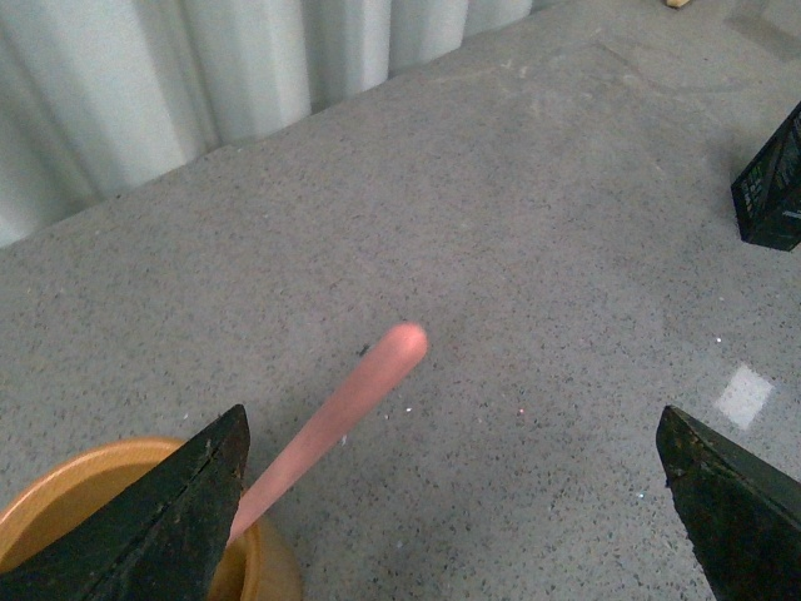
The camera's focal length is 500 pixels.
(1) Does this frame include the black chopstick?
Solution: No
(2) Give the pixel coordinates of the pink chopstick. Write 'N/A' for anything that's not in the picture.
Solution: (339, 420)
